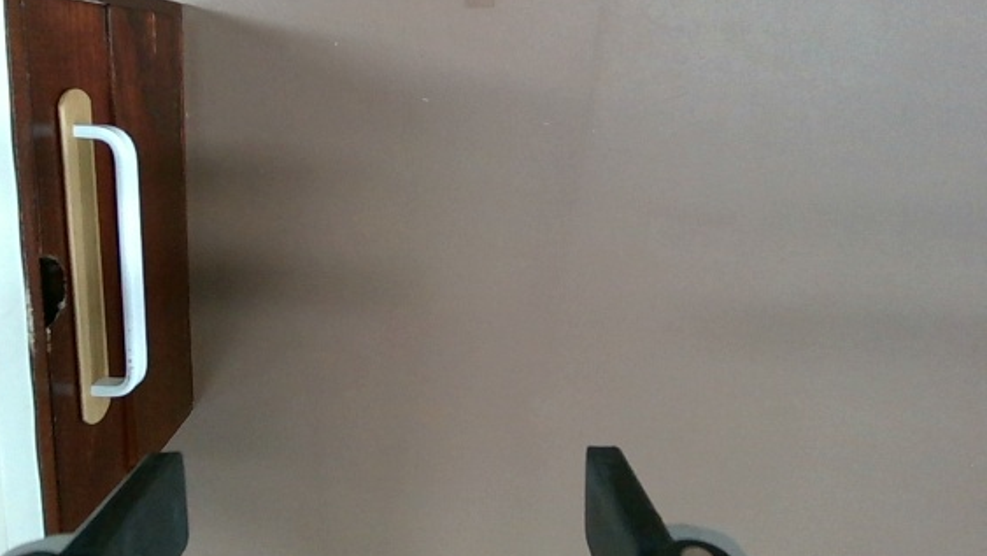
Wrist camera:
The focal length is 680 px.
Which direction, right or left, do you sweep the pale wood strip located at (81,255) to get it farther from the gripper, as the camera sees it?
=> Left
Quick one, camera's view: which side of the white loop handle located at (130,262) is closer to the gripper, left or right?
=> Right
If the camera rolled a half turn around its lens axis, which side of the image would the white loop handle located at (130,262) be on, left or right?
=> Right
